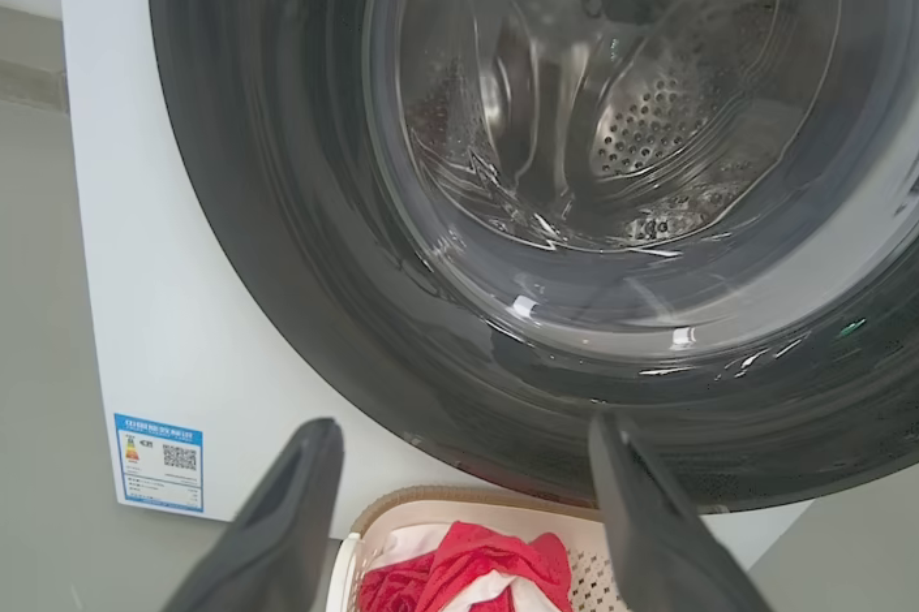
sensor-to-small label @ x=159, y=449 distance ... 52.7 cm
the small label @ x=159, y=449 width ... 7.0 cm
